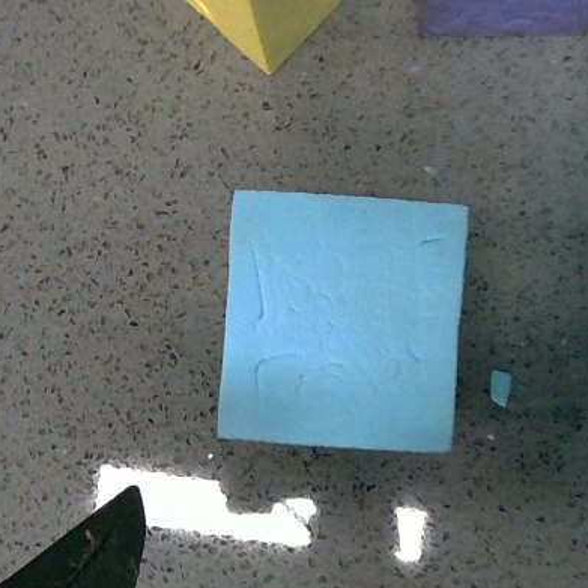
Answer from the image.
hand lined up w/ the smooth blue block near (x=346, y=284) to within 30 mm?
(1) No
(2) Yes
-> (2) Yes
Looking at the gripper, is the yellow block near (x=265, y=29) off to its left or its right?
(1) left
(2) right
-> (1) left
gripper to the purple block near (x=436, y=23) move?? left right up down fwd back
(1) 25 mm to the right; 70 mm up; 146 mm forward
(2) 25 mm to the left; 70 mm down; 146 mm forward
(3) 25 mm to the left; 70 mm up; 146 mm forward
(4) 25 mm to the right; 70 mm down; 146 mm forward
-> (1) 25 mm to the right; 70 mm up; 146 mm forward
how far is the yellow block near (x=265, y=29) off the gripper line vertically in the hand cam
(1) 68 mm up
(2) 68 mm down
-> (1) 68 mm up
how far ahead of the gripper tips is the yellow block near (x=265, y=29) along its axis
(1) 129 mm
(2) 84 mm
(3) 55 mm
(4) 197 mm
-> (1) 129 mm
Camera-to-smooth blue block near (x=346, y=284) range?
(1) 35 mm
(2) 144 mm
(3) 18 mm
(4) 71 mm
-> (2) 144 mm
